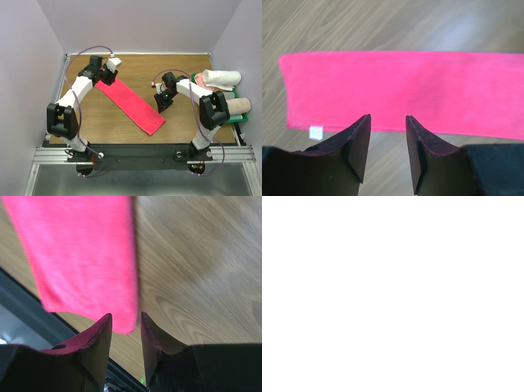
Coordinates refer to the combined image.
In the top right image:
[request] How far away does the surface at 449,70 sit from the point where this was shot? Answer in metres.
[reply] ~0.289 metres
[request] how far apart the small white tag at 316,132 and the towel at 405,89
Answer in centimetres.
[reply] ~19.6 centimetres
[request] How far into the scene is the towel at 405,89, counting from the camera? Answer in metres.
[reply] ~0.297 metres
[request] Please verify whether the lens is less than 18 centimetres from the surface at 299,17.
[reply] no
